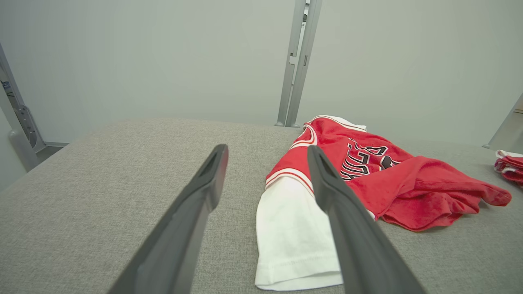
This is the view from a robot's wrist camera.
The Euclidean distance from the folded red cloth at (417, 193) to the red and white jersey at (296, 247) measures 19.7 cm.
